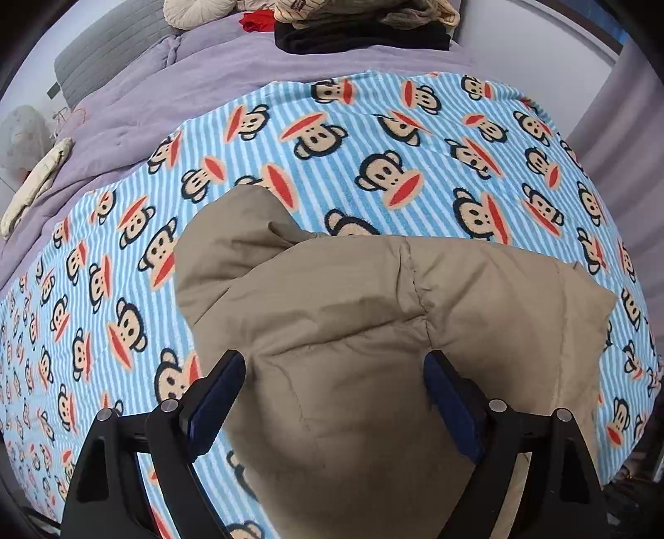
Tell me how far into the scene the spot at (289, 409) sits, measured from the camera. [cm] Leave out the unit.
10.5
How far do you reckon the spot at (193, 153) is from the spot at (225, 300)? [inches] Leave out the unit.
12.5
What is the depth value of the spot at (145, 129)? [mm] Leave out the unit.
338
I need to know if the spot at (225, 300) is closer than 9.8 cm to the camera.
No.
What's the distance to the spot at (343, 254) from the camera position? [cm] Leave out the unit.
12.2
